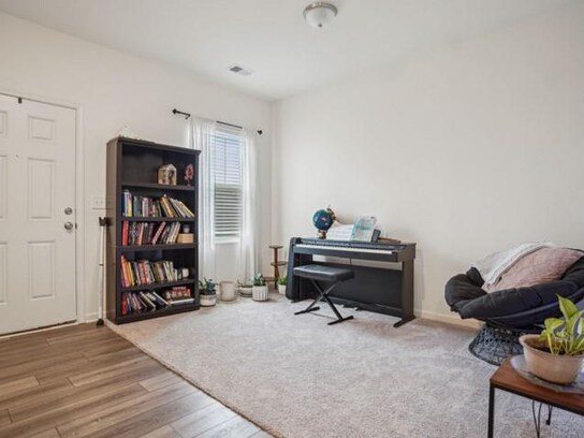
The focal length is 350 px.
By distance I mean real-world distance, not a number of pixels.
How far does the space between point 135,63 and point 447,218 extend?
141 inches

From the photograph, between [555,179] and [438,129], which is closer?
[555,179]

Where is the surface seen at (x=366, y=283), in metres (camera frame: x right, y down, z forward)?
(0.81, 0.71, 3.83)

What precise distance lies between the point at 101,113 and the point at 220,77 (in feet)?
4.81

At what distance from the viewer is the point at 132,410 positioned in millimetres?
1795

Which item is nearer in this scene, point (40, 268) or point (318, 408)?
point (318, 408)

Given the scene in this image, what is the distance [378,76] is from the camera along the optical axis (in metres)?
3.97

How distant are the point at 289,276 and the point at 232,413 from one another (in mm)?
2464

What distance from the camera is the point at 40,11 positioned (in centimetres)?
278

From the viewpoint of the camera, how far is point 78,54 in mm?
3212

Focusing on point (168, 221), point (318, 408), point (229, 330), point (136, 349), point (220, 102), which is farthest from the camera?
point (220, 102)

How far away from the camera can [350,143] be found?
4.24 metres

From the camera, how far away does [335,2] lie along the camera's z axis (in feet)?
8.98

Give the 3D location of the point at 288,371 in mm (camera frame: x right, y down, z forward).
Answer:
(-28, 999, 2272)

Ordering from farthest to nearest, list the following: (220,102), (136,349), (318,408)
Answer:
(220,102), (136,349), (318,408)

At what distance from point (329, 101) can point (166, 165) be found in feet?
7.13

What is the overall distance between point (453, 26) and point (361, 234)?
2.10m

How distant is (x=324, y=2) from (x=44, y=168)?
2.77 metres

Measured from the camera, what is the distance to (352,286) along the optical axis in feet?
12.9

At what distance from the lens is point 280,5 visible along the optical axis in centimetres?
278

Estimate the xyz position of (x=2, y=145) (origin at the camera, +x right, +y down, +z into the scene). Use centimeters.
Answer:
(-240, -61, 279)

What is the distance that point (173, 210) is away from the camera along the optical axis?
368cm
